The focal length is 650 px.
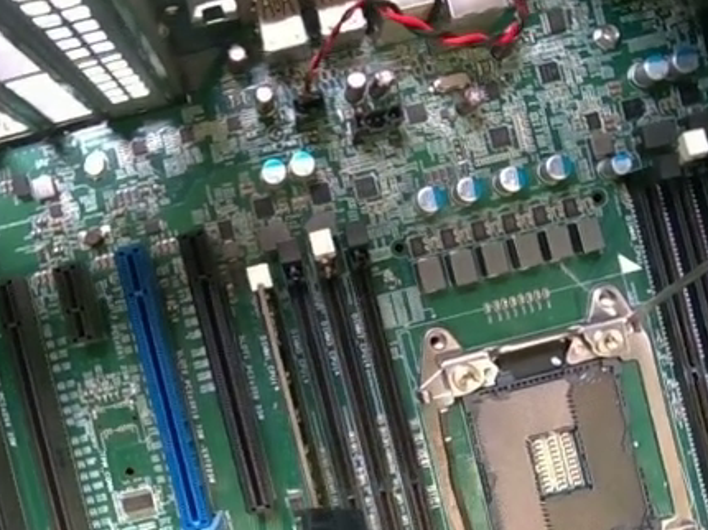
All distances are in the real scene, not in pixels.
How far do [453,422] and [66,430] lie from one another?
0.126 meters

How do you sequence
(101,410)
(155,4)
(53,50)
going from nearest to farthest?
(53,50) → (155,4) → (101,410)

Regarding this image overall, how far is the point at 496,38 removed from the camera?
21.4 centimetres

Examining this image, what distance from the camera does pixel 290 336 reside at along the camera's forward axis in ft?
0.679

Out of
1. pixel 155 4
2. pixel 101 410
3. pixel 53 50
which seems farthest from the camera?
pixel 101 410

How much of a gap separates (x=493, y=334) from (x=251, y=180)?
0.305 feet

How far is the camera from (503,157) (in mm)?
217

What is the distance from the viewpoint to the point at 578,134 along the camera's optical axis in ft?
0.721

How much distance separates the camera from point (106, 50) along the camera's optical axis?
6.09 inches

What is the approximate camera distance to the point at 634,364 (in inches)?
8.59

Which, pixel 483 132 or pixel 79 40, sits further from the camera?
pixel 483 132

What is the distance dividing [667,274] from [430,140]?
86 mm

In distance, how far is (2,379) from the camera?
0.198m

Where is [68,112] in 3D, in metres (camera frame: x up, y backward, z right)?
(0.047, -0.192, -0.088)

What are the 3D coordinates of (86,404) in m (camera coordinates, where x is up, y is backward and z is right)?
(-0.045, -0.202, -0.087)

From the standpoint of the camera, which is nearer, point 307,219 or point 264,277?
point 264,277

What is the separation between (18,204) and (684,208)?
214 millimetres

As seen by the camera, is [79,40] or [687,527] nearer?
[79,40]

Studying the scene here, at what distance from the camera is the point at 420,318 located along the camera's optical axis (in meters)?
0.213

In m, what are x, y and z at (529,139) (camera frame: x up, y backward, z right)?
(0.041, -0.218, 0.056)

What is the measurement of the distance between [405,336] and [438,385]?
19 mm

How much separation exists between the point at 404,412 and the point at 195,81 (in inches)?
5.00

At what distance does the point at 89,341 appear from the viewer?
0.646 ft
